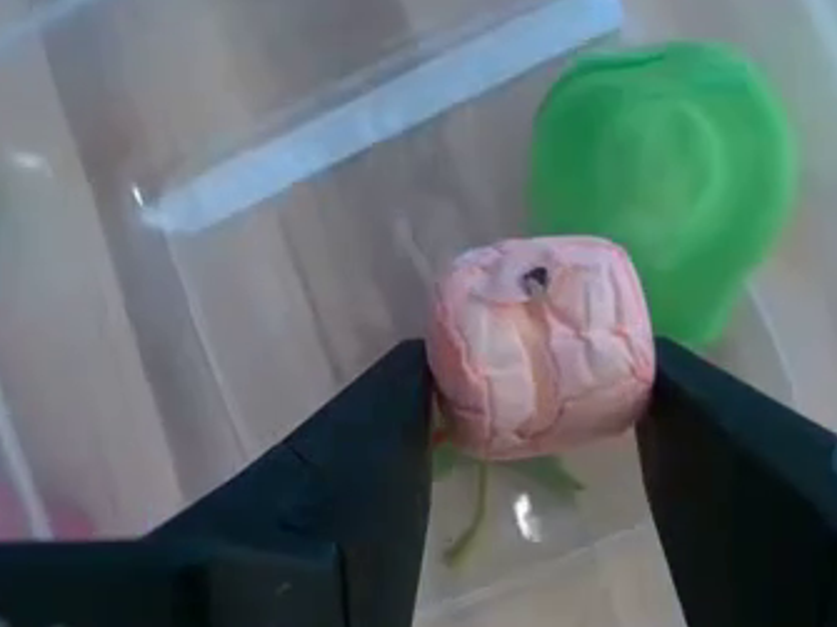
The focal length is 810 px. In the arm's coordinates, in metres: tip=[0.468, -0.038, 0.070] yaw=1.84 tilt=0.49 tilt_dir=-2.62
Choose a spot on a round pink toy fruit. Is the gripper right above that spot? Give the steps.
Round pink toy fruit: at (538, 311)
Spot straight below the gripper: (545, 371)
Error right in the image ≈ -0.001 m
Error up in the image ≈ 0.008 m
Image right, in the arm's axes = (cos(yaw), sin(yaw)) = (cos(1.84), sin(1.84)) = (-0.266, 0.964)
Image up, in the arm's axes = (-sin(yaw), cos(yaw)) = (-0.964, -0.266)
Move = error right × image right + error up × image up = -0.001 × (-0.266, 0.964) + 0.008 × (-0.964, -0.266) = (-0.007, -0.003) m
Goal = tip + move = (0.468, -0.038) + (-0.007, -0.003) = (0.461, -0.041) m
Length of the move = √((-0.007)² + (-0.003)²) = 0.008 m
Lined up (within 0.02 m)? 0.008 < 0.02, so yes
